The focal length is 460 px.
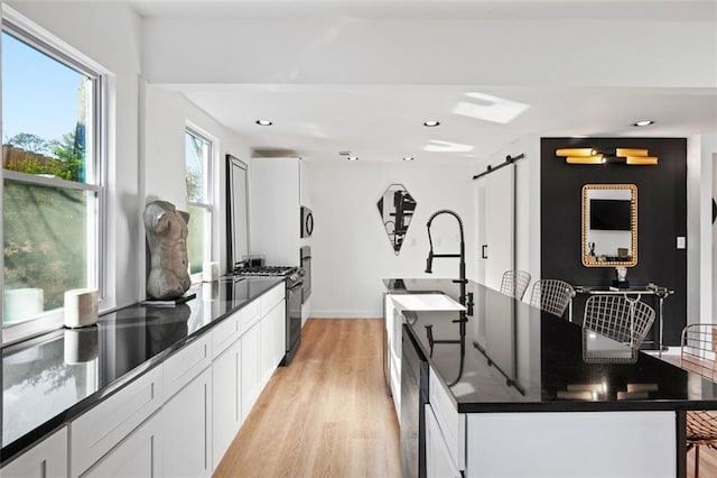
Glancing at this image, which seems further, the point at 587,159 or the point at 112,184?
the point at 587,159

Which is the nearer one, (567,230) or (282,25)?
(282,25)

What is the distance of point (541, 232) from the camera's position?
509 centimetres

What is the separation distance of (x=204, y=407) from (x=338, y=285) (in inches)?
196

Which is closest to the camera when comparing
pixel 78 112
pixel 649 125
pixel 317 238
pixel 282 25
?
pixel 78 112

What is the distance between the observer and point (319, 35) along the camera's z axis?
2756 millimetres

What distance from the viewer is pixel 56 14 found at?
1.98 meters

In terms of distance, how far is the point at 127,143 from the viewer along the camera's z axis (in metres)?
2.62

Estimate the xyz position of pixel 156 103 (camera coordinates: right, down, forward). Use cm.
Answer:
(-130, -87, 293)

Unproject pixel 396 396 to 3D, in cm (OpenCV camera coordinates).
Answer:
(25, 105, 306)

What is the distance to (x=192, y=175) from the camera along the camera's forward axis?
400 cm

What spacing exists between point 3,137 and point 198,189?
2.40m

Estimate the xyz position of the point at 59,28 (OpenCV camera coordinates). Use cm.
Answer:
(-131, -92, 201)

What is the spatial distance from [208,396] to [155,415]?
2.05ft

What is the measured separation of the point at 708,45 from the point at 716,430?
2.19 meters

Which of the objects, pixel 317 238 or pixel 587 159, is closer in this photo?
pixel 587 159

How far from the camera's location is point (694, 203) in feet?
16.8

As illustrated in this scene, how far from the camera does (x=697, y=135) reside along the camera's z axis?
5051 mm

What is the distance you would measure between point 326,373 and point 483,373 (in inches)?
123

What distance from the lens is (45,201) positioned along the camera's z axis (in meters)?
2.04

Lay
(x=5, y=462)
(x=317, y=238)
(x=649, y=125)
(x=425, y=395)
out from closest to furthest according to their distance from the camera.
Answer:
(x=5, y=462), (x=425, y=395), (x=649, y=125), (x=317, y=238)

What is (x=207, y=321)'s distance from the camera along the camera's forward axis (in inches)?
88.0

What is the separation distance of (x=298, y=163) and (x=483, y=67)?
325 cm
